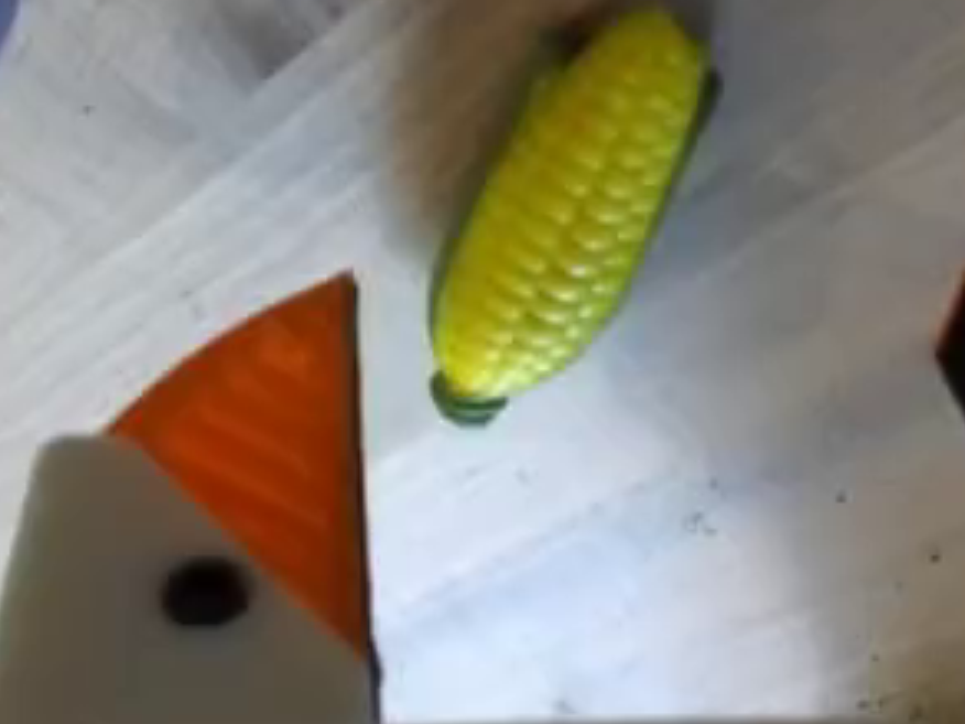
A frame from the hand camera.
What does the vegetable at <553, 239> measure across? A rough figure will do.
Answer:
Width-wise, the vegetable at <553, 239> comes in at 32 millimetres.
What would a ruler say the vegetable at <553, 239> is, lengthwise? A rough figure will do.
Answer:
The longest side of the vegetable at <553, 239> is approximately 93 millimetres.
